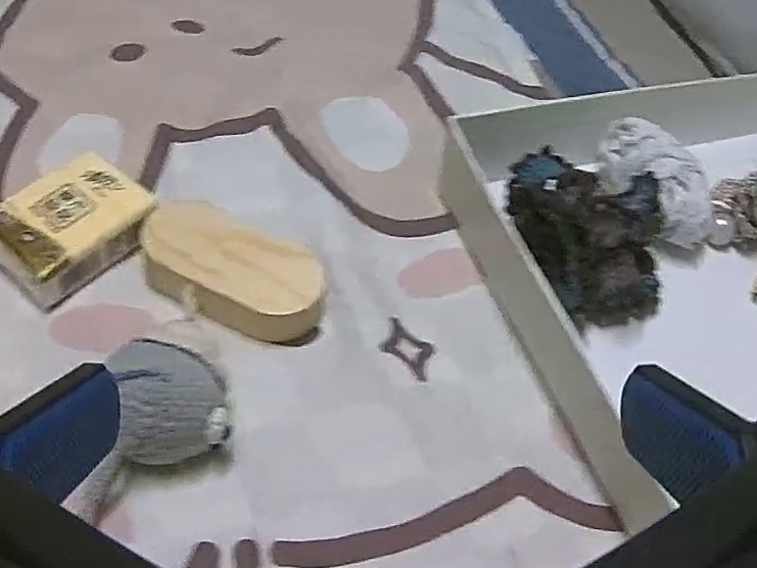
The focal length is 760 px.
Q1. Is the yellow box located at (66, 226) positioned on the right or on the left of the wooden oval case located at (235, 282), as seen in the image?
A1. left

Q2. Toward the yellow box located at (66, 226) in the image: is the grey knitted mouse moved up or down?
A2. up

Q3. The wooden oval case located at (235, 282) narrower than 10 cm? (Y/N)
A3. Y

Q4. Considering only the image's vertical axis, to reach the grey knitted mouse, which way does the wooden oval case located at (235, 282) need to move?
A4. down

